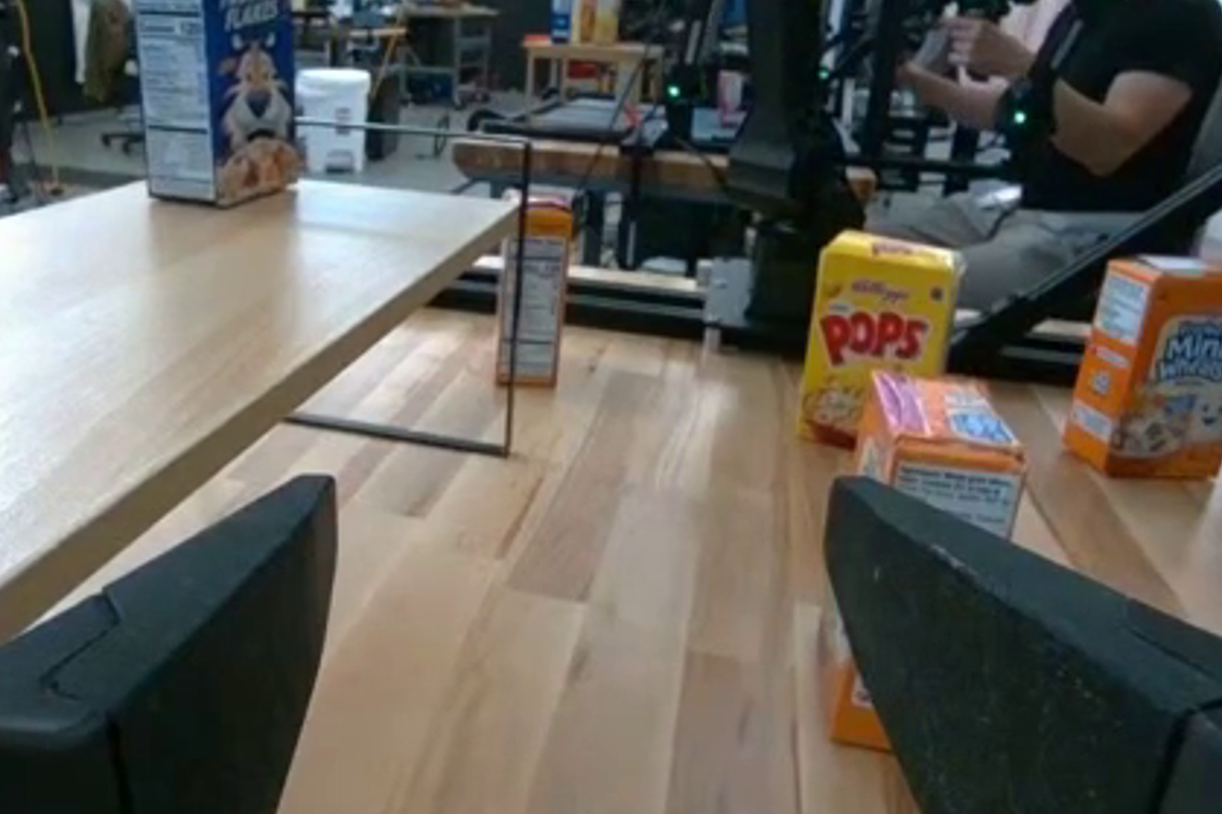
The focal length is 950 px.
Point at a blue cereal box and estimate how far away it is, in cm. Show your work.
Position in the image: (214, 16)
Edge pixels: (137, 66), (292, 59)
Apparent span = √((292 − 137)² + (66 − 59)²) = 155 px
Physical span ≈ 7.3 cm
Depth = focal length × physical span / apparent span = 950 × 7.3 / 155 = 44.7 cm
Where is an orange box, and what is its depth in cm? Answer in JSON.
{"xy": [940, 447], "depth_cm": 29.8}
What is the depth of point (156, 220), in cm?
41.6
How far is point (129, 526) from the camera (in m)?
0.198
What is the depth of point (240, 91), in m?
0.442
